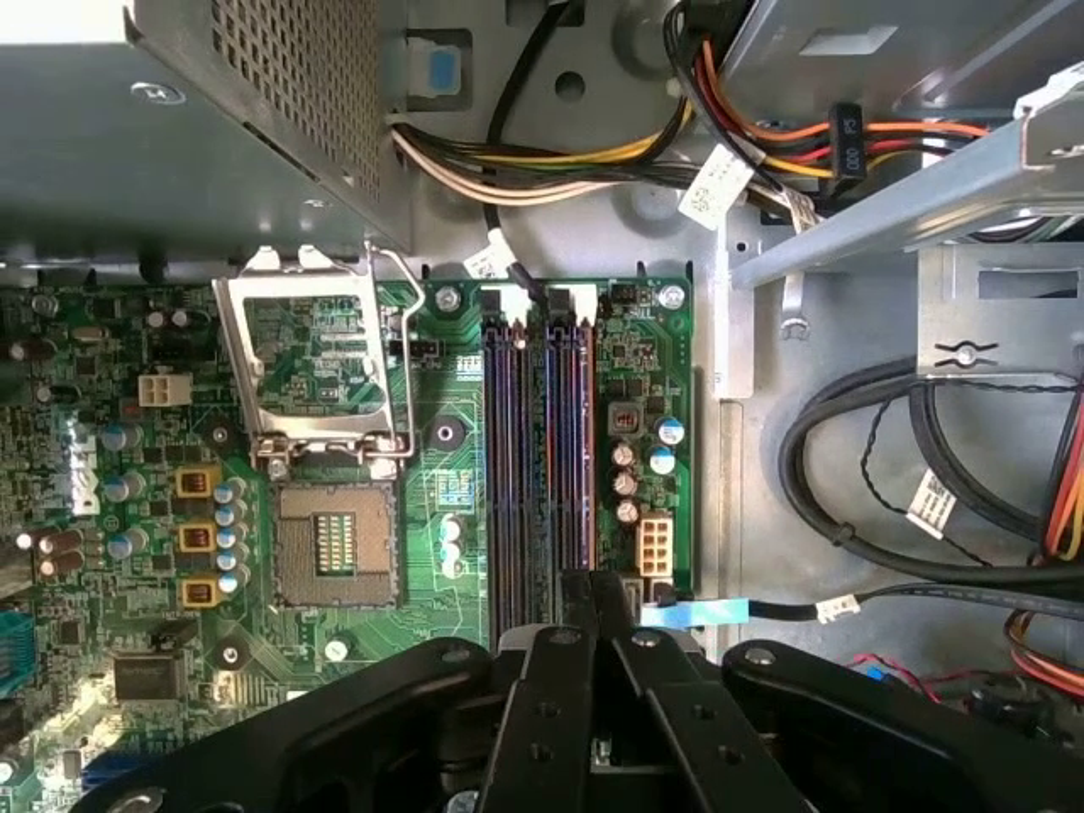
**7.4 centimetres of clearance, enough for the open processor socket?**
Yep

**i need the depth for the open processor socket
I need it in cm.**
22.1 centimetres

